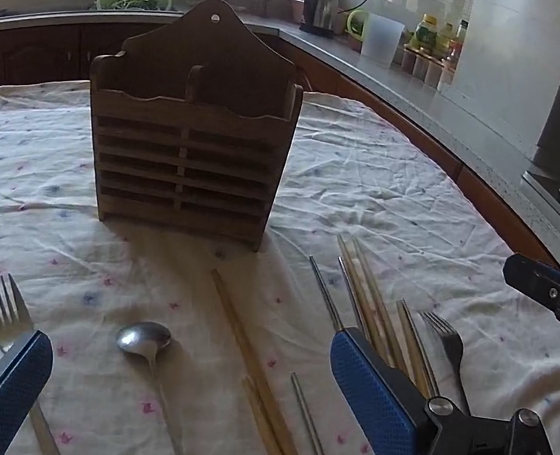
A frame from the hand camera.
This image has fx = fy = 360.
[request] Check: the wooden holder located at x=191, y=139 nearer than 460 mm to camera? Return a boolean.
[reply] True
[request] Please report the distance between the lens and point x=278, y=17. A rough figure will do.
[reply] Approx. 1537 mm.
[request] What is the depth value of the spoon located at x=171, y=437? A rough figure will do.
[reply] Approx. 165 mm.
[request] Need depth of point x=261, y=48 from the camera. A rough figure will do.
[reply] Approx. 261 mm.
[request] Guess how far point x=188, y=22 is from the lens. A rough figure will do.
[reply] Approx. 245 mm.
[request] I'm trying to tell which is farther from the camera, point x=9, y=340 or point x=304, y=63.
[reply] Point x=304, y=63.
